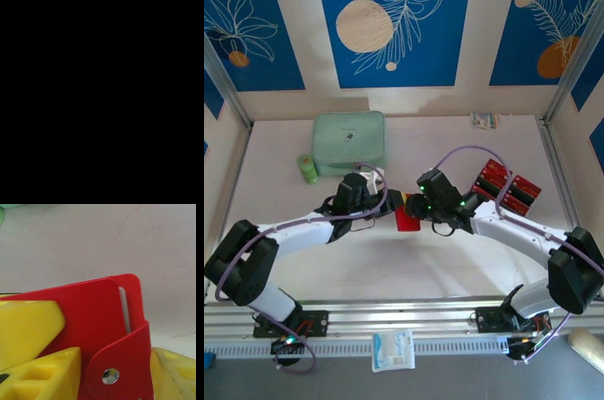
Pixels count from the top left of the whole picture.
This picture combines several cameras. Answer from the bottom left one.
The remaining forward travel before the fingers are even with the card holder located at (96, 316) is 0.7 cm.
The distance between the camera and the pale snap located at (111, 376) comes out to 9.3 cm.
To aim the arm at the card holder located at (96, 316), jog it 1.0 cm left and 2.1 cm up.
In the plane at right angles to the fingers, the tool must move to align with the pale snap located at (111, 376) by 0.3 cm left and 0.9 cm down.
